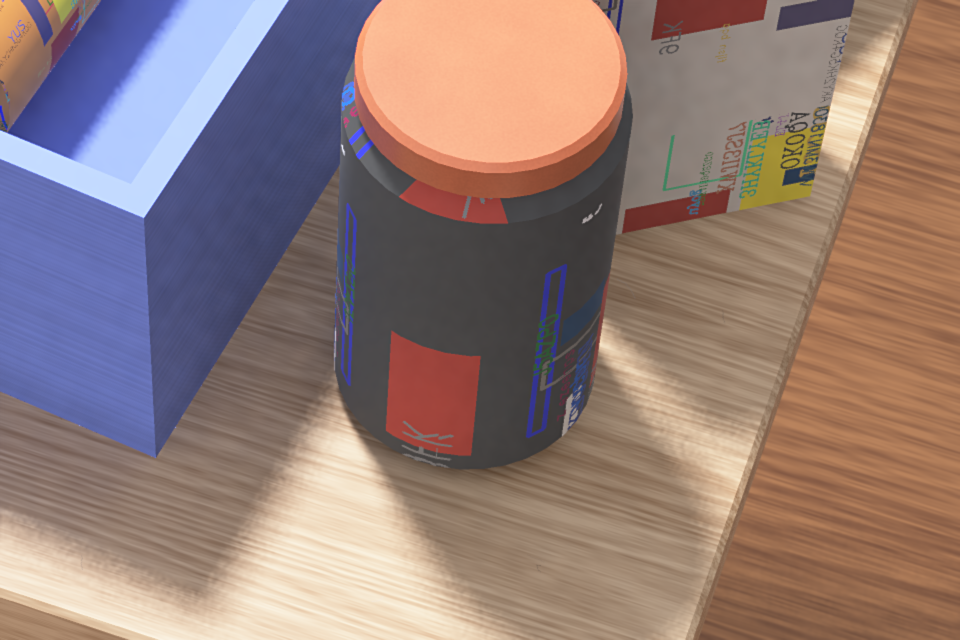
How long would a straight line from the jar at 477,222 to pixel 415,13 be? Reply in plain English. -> Taking depth into account, the jar at 477,222 and pixel 415,13 are 6 centimeters apart.
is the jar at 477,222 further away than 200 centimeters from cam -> no
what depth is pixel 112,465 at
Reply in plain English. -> The camera sees pixel 112,465 at a depth of 97 centimeters.
